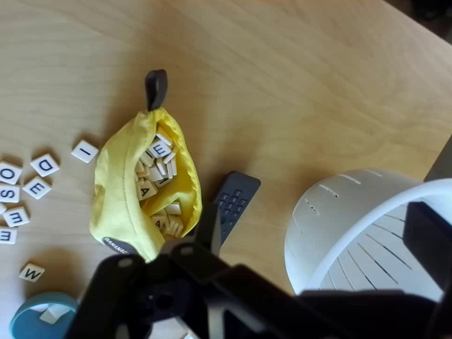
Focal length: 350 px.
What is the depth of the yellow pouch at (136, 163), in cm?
34.3
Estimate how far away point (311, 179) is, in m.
0.477
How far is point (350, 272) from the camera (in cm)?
51.9
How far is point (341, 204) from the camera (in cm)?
36.2
